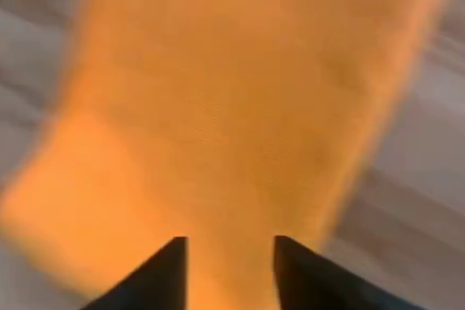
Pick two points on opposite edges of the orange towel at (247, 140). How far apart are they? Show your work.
Physical span ≈ 17.1 cm
Endpoints: (69, 58), (349, 188)
Apparent span = √((349 − 69)² + (188 − 58)²) = 309 px
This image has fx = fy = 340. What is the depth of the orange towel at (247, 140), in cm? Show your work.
Distance = focal length × physical span ÷ apparent span = 340 × 17.1 ÷ 309 = 18.8 cm
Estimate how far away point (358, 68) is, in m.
0.16
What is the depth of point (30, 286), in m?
0.22
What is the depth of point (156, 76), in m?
0.18
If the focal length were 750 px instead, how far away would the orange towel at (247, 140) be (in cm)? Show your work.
Distance = focal length × physical span ÷ apparent span = 750 × 17.1 ÷ 309 = 41.5 cm
